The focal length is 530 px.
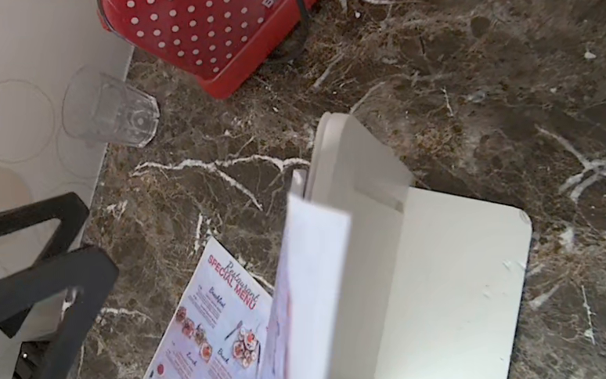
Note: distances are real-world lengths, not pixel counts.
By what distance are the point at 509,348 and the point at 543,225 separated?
83mm

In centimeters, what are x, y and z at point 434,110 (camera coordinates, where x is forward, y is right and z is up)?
(43.8, 10.9, 6.2)

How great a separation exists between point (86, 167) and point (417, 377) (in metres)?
0.588

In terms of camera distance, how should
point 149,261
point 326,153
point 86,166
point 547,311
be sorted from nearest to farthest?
point 326,153 → point 547,311 → point 149,261 → point 86,166

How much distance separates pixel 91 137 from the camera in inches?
23.74

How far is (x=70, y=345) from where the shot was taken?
20.5cm

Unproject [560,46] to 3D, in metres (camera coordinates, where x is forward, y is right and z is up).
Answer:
(0.387, 0.188, 0.098)

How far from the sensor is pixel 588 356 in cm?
34.9

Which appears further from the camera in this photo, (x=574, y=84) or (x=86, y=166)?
(x=86, y=166)

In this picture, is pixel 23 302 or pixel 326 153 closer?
pixel 23 302

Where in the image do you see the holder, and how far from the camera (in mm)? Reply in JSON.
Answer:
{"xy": [434, 305], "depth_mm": 396}

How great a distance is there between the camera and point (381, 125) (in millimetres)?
464

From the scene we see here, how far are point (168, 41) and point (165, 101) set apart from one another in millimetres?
181

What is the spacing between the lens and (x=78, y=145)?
2.502ft

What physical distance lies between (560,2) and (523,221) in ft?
0.508

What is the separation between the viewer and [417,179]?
1.437ft

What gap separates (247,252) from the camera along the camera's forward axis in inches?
21.08

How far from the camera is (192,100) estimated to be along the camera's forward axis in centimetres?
62.6
